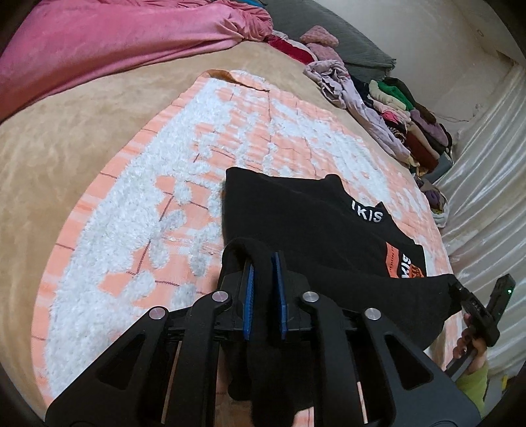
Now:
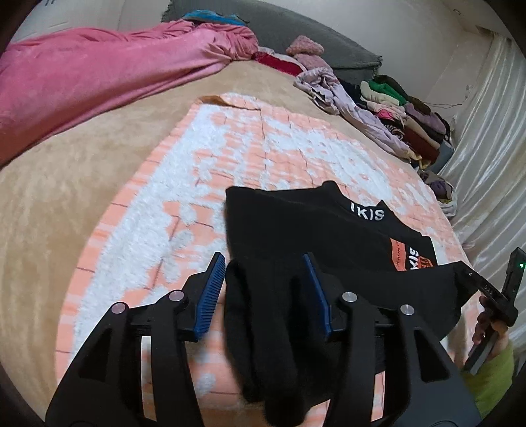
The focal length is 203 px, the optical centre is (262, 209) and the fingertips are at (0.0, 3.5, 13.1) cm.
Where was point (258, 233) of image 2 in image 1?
[259, 221]
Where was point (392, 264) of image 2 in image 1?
[386, 269]
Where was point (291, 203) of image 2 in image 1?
[292, 192]
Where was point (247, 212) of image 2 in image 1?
[246, 197]
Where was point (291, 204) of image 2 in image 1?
[293, 193]
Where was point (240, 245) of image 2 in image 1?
[236, 232]
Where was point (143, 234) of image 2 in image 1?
[131, 210]
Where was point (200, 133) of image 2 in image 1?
[204, 106]
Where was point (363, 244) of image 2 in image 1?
[361, 245]
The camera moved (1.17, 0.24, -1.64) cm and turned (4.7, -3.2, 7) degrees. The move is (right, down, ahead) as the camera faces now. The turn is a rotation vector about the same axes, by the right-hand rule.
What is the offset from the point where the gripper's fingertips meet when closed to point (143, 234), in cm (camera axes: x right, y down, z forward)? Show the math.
In image 1: (131, 210)
Lens distortion: too large to triangulate
Estimated depth ≈ 16.1 cm
Right of the camera ≈ -10.9 cm
Down from the camera ≈ 2.3 cm
Offset = (right, down, depth) − fingertips = (-10.9, 2.3, 16.1) − (0.0, 3.5, 13.1) = (-10.9, -1.2, 3.0) cm
Between the fingers? no
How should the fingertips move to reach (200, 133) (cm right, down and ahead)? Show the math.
In image 1: (204, 106)
Lens distortion: too large to triangulate
Estimated depth ≈ 29.7 cm
Right of the camera ≈ -10.0 cm
Down from the camera ≈ -12.1 cm
Offset = (right, down, depth) − fingertips = (-10.0, -12.1, 29.7) − (0.0, 3.5, 13.1) = (-10.0, -15.6, 16.6) cm
Between the fingers? no
